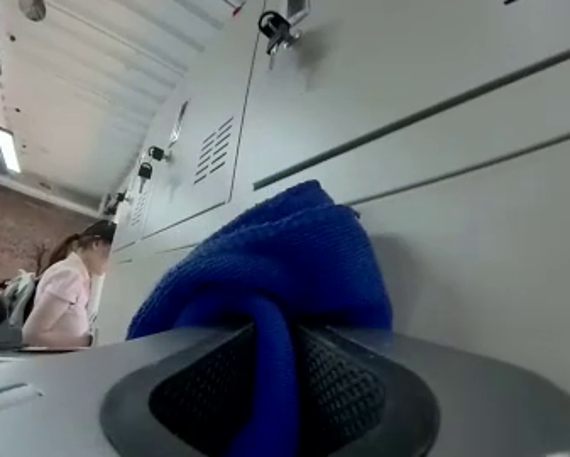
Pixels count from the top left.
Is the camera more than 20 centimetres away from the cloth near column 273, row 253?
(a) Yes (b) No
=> b
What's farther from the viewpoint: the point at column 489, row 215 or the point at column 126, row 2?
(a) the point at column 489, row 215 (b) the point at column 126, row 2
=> b
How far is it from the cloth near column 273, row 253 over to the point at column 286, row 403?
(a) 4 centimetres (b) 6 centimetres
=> b
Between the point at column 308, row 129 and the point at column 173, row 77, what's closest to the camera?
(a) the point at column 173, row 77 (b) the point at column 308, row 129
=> b
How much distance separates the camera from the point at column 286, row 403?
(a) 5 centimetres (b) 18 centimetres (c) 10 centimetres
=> c
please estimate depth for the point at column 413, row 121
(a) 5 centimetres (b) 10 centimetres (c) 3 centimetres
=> b
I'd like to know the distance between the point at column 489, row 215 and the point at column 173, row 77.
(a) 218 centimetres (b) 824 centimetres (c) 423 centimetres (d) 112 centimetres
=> a
